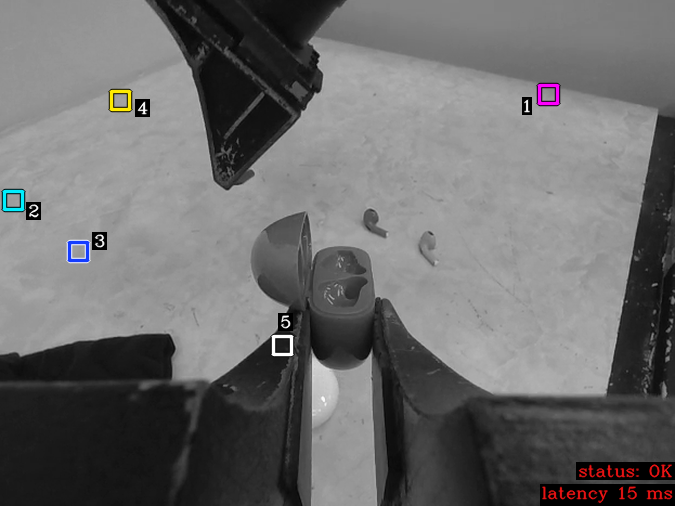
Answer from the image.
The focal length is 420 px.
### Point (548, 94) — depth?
That's 0.612 m.

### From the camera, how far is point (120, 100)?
I'd estimate 0.613 m.

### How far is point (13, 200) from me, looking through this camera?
0.442 m, roughly.

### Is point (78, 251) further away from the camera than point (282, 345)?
Yes

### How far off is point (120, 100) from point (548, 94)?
roughly 0.624 m

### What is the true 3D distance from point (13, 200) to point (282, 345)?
About 0.478 m apart.

